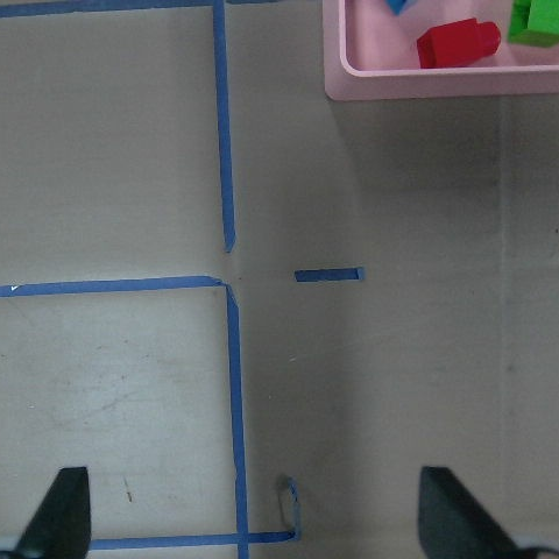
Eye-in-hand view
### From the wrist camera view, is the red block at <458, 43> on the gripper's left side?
no

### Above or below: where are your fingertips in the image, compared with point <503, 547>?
above

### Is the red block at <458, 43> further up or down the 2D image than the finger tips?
up

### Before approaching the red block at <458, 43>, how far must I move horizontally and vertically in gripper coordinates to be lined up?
right: 18.1 centimetres; up: 21.8 centimetres

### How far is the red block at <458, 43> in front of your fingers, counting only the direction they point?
29.3 centimetres

